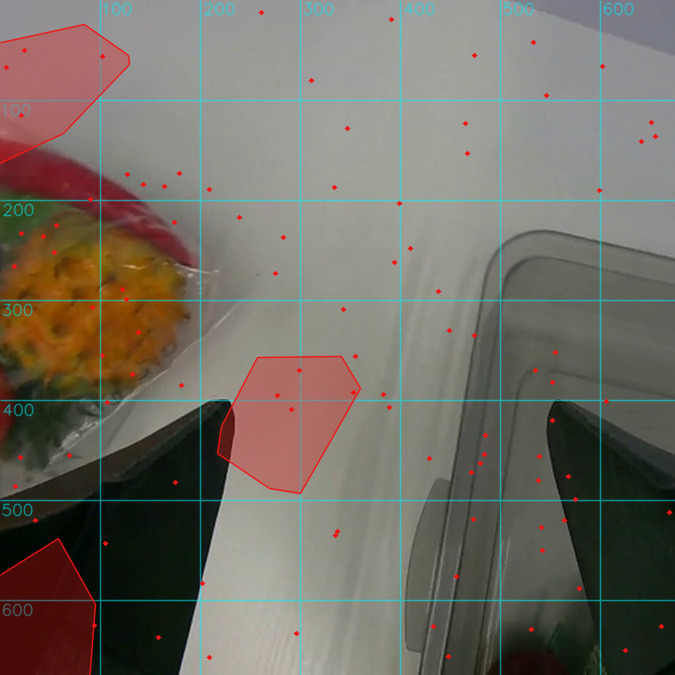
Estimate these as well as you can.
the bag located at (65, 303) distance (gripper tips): 22.9 cm
